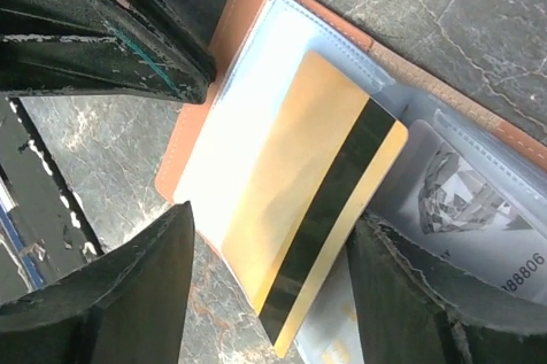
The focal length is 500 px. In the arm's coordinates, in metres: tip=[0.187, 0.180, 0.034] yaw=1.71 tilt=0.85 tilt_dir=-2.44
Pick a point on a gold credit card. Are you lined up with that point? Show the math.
Gold credit card: at (295, 191)
Going straight down, the gripper lands at: (289, 204)
Error right in the picture ~ 0.002 m
Error up in the picture ~ 0.005 m
Picture right, in the arm's axes = (cos(yaw), sin(yaw)) = (cos(1.71), sin(1.71)) = (-0.139, 0.990)
Picture up, in the arm's axes = (-sin(yaw), cos(yaw)) = (-0.990, -0.139)
Move = error right * picture right + error up * picture up = 0.002 * (-0.139, 0.990) + 0.005 * (-0.990, -0.139) = (-0.005, 0.001) m
New position = tip + move = (0.187, 0.180) + (-0.005, 0.001) = (0.182, 0.181) m
Length of the move = sqrt((-0.005)**2 + 0.001**2) = 0.005 m
Lined up (within 0.02 m)? 0.005 < 0.02, so yes
